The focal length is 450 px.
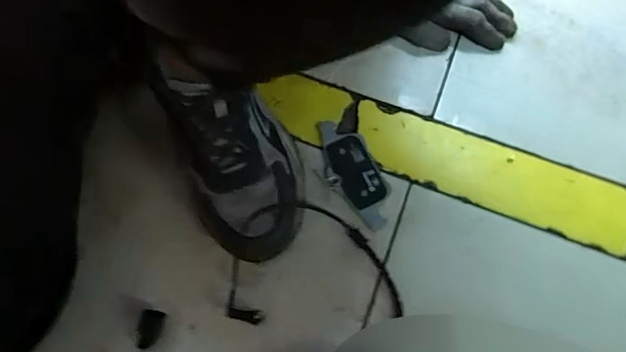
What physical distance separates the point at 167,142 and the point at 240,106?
102 millimetres

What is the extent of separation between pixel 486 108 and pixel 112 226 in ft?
1.32

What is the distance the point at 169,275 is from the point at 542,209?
0.37 meters

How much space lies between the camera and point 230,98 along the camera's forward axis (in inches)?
15.64

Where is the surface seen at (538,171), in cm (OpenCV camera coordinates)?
(23.0, -0.5, 46.3)

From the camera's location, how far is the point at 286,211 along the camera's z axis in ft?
1.38

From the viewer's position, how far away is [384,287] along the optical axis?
0.42 meters

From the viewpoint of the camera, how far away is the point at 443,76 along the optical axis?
19.60 inches

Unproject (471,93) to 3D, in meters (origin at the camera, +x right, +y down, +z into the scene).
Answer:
(0.173, -0.091, 0.490)

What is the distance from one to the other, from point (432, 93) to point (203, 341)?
339 mm

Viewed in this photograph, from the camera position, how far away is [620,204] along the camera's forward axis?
0.45 m

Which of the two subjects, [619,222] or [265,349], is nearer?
[265,349]

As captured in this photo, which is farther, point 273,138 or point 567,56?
point 567,56

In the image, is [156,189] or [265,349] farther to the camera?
[156,189]

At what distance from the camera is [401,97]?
0.49 meters

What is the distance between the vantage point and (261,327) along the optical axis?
0.41 meters

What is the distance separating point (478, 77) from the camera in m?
0.50

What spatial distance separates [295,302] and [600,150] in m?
0.35

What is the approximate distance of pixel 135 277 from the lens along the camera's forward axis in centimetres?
43.3

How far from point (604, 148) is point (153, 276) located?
0.47 m

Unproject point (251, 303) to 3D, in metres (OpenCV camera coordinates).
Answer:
(-0.056, 0.116, 0.422)
